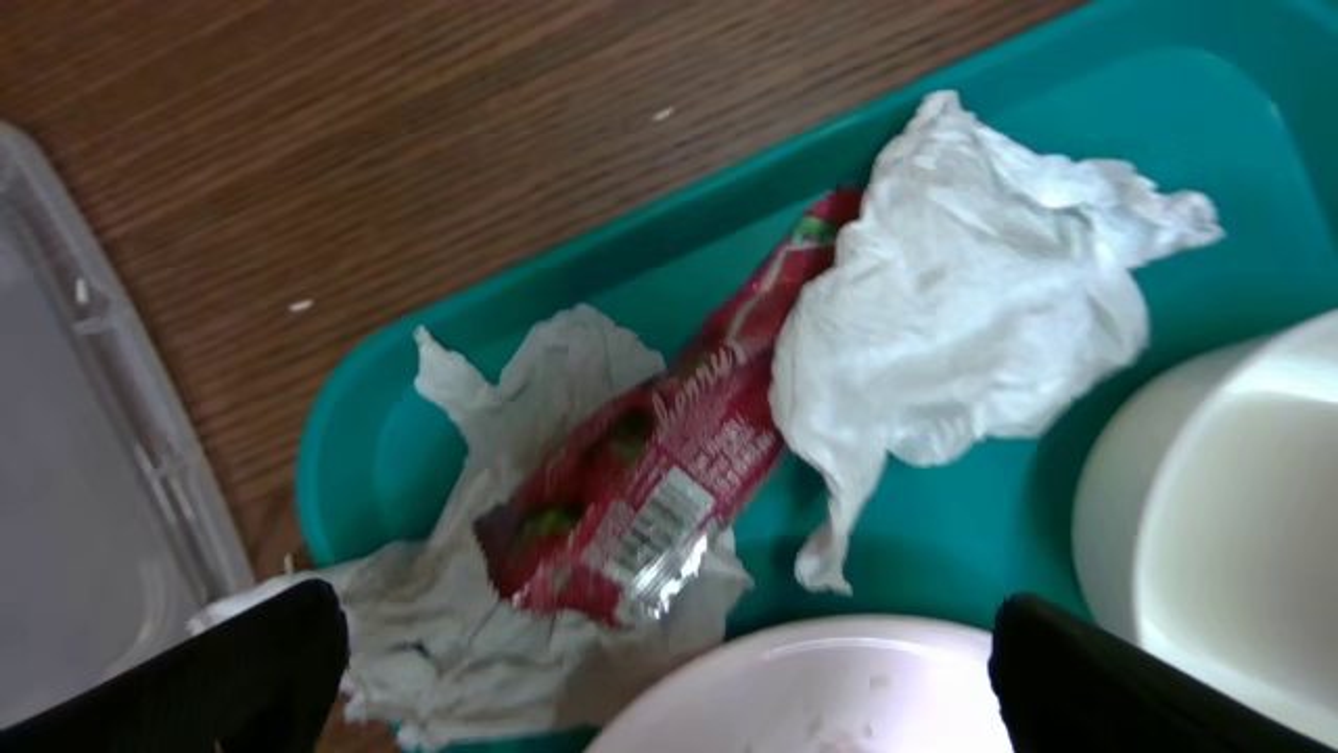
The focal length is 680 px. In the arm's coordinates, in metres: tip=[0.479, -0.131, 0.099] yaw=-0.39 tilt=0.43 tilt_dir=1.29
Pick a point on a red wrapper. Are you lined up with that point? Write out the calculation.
Red wrapper: at (667, 480)
Where the gripper would land: (679, 525)
Error right in the image ≈ -0.003 m
Error up in the image ≈ 0.010 m
Image right, in the arm's axes = (cos(yaw), sin(yaw)) = (cos(-0.39), sin(-0.39)) = (0.925, -0.380)
Image up, in the arm's axes = (-sin(yaw), cos(yaw)) = (0.380, 0.925)
Move = error right · image right + error up · image up = -0.003 · (0.925, -0.380) + 0.010 · (0.380, 0.925) = (0.001, 0.010) m
Goal = tip + move = (0.479, -0.131) + (0.001, 0.010) = (0.480, -0.121) m
Length of the move = √(0.001² + 0.010²) = 0.010 m
Lined up (within 0.02 m)? 0.010 < 0.02, so yes
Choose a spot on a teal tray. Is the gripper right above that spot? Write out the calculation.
Teal tray: at (1171, 84)
Where the gripper would land: (679, 525)
Error right in the image ≈ 0.130 m
Error up in the image ≈ 0.112 m
Image right, in the arm's axes = (cos(yaw), sin(yaw)) = (cos(-0.39), sin(-0.39)) = (0.925, -0.380)
Image up, in the arm's axes = (-sin(yaw), cos(yaw)) = (0.380, 0.925)
Move = error right · image right + error up · image up = 0.130 · (0.925, -0.380) + 0.112 · (0.380, 0.925) = (0.163, 0.054) m
Goal = tip + move = (0.479, -0.131) + (0.163, 0.054) = (0.642, -0.077) m
Length of the move = √(0.163² + 0.054²) = 0.172 m
Lined up (within 0.02 m)? 0.172 ≥ 0.02, so no
